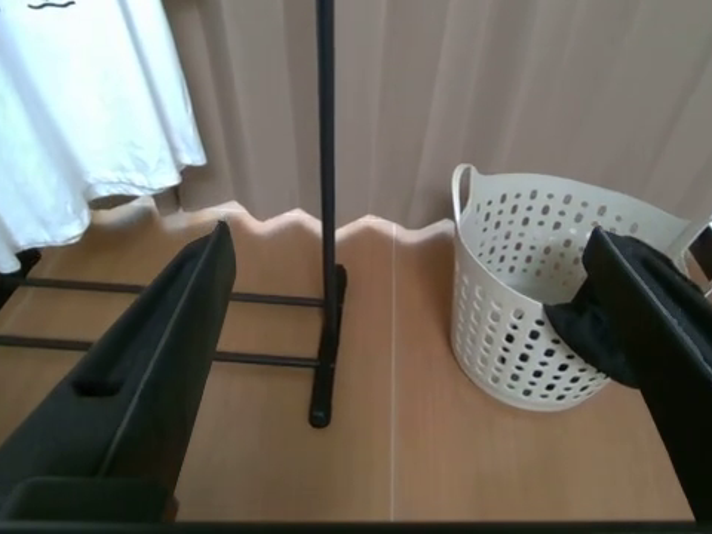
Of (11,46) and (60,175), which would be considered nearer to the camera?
(11,46)

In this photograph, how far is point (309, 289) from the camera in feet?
3.73

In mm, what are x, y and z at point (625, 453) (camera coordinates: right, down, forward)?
(501, 345, 873)

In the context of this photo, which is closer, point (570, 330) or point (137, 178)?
point (570, 330)

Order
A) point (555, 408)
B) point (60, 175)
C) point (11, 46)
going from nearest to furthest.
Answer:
1. point (11, 46)
2. point (60, 175)
3. point (555, 408)

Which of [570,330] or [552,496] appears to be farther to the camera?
[552,496]

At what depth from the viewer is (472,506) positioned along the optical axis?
799 mm

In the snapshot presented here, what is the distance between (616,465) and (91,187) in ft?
3.44

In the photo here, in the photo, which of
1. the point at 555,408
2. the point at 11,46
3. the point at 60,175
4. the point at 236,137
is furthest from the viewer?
the point at 236,137

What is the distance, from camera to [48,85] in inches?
27.90

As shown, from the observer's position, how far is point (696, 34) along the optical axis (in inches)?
35.47

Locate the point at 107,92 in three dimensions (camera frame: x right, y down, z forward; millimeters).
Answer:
(-370, -262, 737)

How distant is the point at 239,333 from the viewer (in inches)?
41.03

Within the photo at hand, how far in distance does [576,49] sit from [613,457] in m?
0.79

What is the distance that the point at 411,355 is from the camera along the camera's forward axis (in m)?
1.01

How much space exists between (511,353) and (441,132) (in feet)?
1.74

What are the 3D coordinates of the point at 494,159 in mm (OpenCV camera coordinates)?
(329, -253, 1122)

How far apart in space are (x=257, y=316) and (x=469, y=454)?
522 mm

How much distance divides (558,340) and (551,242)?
35.9cm

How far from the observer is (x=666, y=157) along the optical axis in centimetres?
109.2

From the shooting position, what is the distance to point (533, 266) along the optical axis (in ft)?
3.53

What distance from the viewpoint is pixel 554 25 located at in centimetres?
91.0

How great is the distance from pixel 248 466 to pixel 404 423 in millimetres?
287
